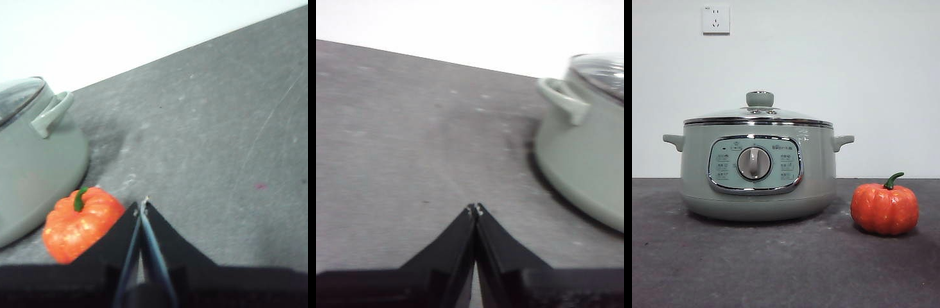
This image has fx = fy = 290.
Prompt: how far should the hand go to the side and up or down to be in front of the pumpkin seen at <79, 221>
Report lengths in cm.
Response: left: 6 cm, then down: 8 cm

Prompt: Identify whether the pot seen at <2, 174> is left or right of the gripper in the image.
Response: left

Prompt: Tell me the distance from the viewpoint to the pumpkin seen at <79, 221>. Report lengths in cm.
Response: around 27 cm

Prompt: Still short of the pot seen at <2, 174> after the jaws advance 7 cm straight ahead?
Response: yes

